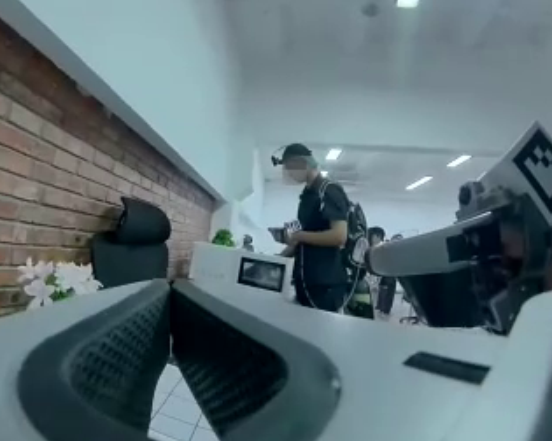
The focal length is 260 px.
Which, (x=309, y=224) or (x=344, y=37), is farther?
(x=344, y=37)

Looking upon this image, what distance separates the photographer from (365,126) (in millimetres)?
2770

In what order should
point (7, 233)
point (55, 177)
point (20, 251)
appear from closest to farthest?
point (7, 233) → point (20, 251) → point (55, 177)

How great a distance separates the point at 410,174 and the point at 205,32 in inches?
199.76

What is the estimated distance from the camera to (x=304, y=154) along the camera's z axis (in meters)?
1.73

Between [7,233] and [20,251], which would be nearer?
[7,233]

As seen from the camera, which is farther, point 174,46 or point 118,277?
point 174,46

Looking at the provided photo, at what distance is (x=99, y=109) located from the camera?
27.35 inches

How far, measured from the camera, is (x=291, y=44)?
99.45 inches

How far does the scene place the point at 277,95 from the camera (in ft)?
9.27

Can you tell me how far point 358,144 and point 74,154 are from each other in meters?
2.66

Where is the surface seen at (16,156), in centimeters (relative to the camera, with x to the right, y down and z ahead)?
(-60.1, -12.3, 40.8)

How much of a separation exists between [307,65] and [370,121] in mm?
941

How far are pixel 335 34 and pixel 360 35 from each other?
26.5 centimetres

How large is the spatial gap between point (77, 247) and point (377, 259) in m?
0.86

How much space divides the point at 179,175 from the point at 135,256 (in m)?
0.82

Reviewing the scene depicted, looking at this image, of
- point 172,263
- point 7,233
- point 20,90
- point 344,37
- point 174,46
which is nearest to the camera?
point 20,90

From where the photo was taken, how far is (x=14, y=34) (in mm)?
298

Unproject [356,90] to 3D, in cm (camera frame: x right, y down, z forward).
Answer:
(95.7, -134.6, 279.6)

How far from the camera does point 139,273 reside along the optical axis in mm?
923

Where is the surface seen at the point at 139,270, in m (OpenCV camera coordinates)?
(-0.496, 0.213, 0.926)

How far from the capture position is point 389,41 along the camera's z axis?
99.05 inches

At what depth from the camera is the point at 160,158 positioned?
126.6 cm
